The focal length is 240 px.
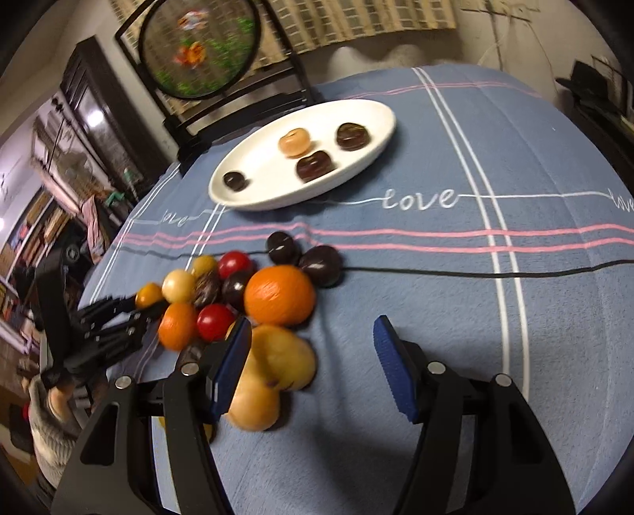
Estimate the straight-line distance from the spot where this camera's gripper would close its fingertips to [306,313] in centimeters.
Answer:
2.6

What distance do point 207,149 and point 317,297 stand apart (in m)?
0.54

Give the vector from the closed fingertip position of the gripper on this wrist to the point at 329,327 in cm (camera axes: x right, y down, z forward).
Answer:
(0.9, 0.8, 2.5)

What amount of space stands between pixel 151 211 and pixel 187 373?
488mm

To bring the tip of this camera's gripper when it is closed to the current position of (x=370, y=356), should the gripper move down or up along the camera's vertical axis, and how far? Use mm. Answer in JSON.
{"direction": "down", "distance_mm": 21}

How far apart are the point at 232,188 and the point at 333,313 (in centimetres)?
21.9

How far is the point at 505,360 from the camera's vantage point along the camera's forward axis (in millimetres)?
95

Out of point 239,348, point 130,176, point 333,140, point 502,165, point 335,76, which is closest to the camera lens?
point 239,348

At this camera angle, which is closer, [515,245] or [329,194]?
[515,245]

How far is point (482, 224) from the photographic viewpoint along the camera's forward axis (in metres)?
0.15

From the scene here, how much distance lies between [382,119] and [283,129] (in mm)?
182

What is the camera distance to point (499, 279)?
0.398 ft

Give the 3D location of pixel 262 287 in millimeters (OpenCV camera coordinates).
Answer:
(-32, 17, 148)

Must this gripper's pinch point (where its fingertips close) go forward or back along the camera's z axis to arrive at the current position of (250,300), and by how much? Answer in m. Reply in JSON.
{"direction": "forward", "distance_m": 0.021}

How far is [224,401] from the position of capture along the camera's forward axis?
0.07m

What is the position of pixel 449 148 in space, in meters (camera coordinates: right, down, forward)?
(0.138, -0.113, 0.204)

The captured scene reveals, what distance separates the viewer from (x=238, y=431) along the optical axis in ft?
0.42

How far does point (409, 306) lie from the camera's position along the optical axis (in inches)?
5.54

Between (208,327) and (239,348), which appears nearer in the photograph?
(239,348)

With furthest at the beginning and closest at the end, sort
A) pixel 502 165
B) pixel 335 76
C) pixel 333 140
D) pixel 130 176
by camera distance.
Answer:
1. pixel 130 176
2. pixel 335 76
3. pixel 333 140
4. pixel 502 165

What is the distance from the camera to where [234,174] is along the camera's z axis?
29.3 cm

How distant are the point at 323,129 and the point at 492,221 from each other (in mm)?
274

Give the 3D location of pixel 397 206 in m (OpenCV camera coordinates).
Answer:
(0.069, -0.043, 0.192)

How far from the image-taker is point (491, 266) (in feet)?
0.42

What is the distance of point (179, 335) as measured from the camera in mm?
169

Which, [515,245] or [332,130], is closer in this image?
[515,245]

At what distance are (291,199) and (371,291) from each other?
0.11 meters
